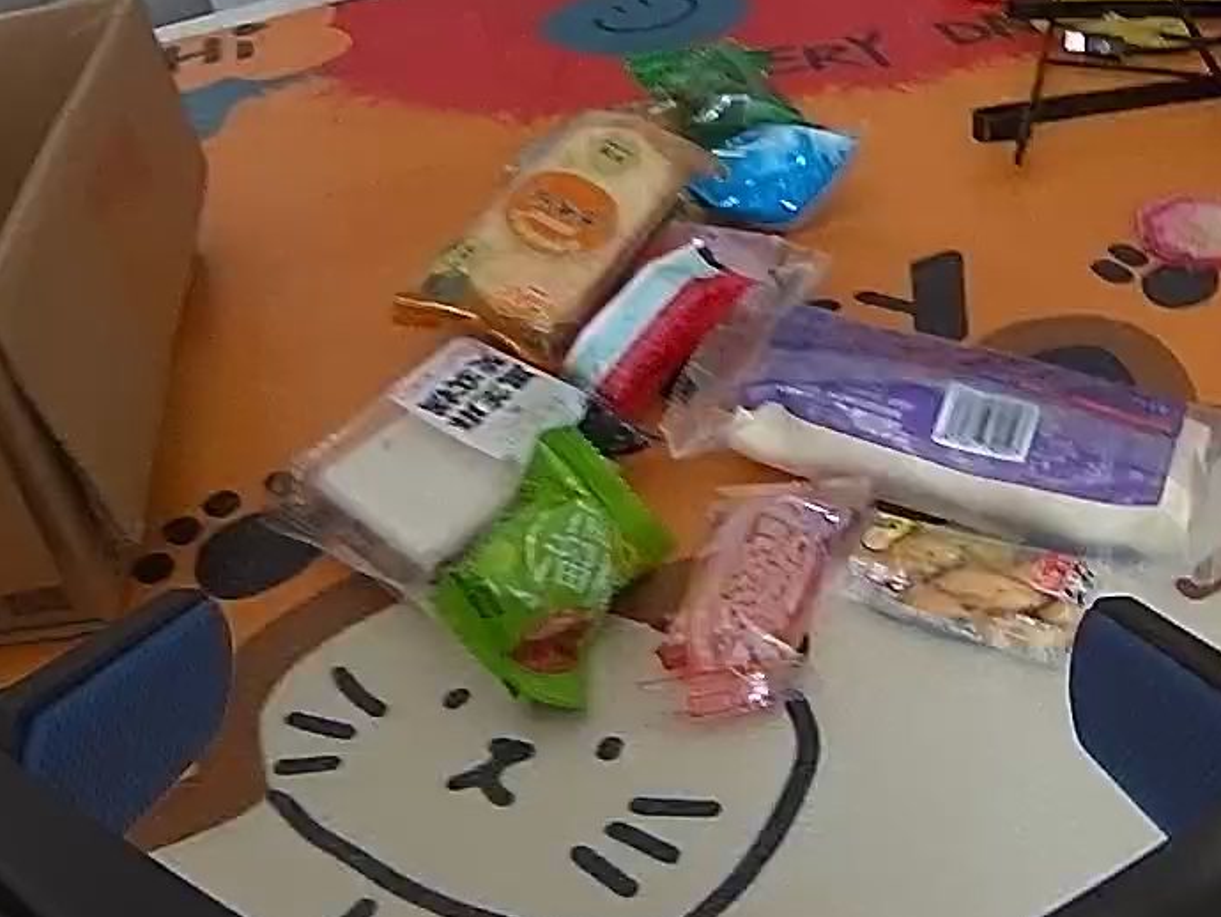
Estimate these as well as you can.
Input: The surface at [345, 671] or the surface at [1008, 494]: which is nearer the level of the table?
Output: It's the surface at [345, 671].
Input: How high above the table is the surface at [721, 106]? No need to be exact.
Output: Its height is 25mm.
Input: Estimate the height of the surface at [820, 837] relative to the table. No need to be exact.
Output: It's 0mm up.
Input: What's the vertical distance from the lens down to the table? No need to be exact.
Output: It's 232mm up.
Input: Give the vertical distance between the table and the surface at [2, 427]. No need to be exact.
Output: It's 72mm up.
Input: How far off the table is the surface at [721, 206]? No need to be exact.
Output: It's 21mm up.
